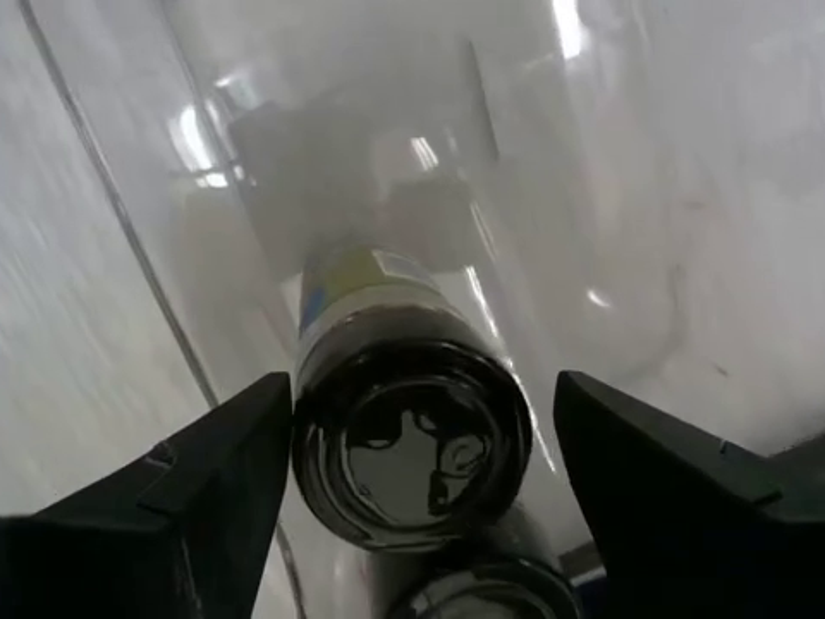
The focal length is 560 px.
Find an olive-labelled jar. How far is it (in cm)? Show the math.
Position in the image: (411, 439)
Opposite edges: (296, 394), (525, 406)
Span in the image = sqrt((525 - 296)^2 + (406 - 394)^2) = 229 px
Real span: about 4.2 cm
Depth = focal length * real span / span in the image = 560 * 4.2 / 229 = 10.3 cm
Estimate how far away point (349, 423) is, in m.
0.10
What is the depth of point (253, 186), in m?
0.19
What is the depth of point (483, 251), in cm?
20.7
